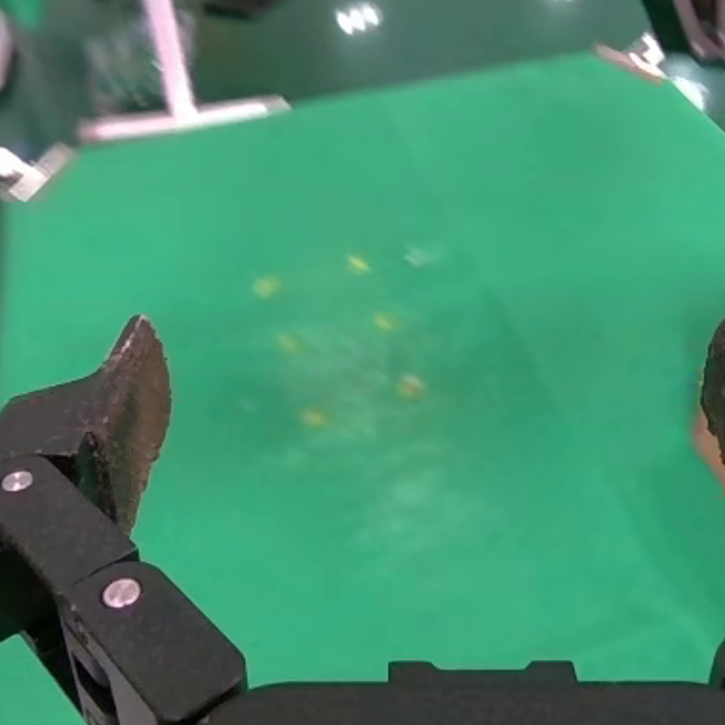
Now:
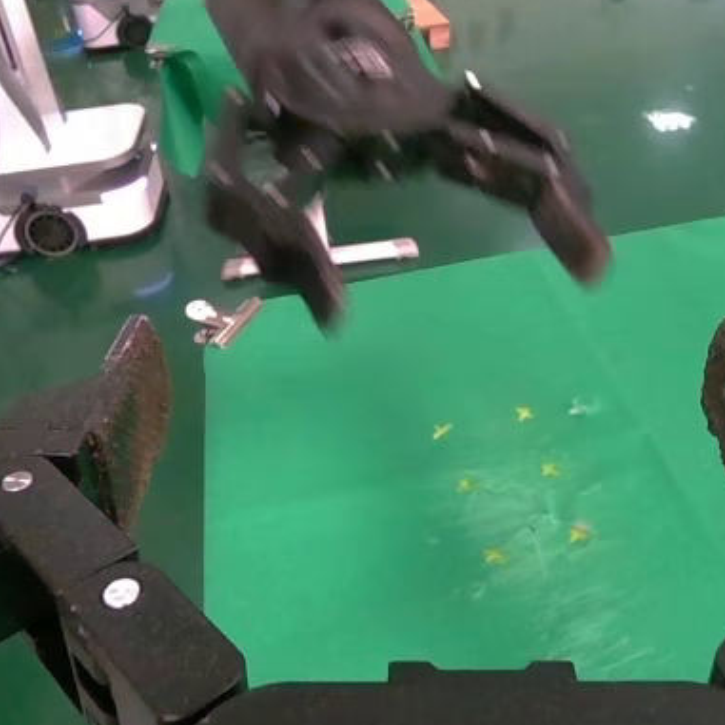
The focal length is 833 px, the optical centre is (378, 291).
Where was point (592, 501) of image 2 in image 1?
[425, 355]
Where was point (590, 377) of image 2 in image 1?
[433, 225]
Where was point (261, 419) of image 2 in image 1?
[63, 279]
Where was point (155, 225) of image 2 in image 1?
[2, 87]
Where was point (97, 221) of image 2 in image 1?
out of view
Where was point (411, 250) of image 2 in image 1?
[281, 107]
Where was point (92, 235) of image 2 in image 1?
out of view
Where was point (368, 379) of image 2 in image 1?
[188, 232]
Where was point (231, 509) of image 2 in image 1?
[20, 379]
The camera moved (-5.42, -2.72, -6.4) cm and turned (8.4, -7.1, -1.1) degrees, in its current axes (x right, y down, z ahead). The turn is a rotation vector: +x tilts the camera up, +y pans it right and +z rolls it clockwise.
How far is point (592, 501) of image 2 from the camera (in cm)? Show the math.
In image 1: (425, 355)
Lens distortion: small
With the camera's turn undone = (425, 355) rotated by (-8.4, 7.1, 1.1) degrees = (530, 484)
Shift in x = 530 - 592 = -62 px
Pixels from centre = 530 - 378 = 152 px
Depth = (focal length * move right - pixels from centre * move ahead) / shift = (833 * (-5.42) - 152 * (-6.4)) / (-62) = (-4514.86 - (-972.8)) / (-62) = -3542.06 / (-62) = 57.1 cm
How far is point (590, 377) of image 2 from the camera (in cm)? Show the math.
In image 1: (433, 225)
Lens distortion: small
With the camera's turn undone = (433, 225) rotated by (-8.4, 7.1, 1.1) degrees = (538, 350)
Shift in x = 538 - 590 = -52 px
Pixels from centre = 538 - 378 = 160 px
Depth = (focal length * move right - pixels from centre * move ahead) / shift = (833 * (-5.42) - 160 * (-6.4)) / (-52) = (-4514.86 - (-1024)) / (-52) = -3490.86 / (-52) = 67.1 cm
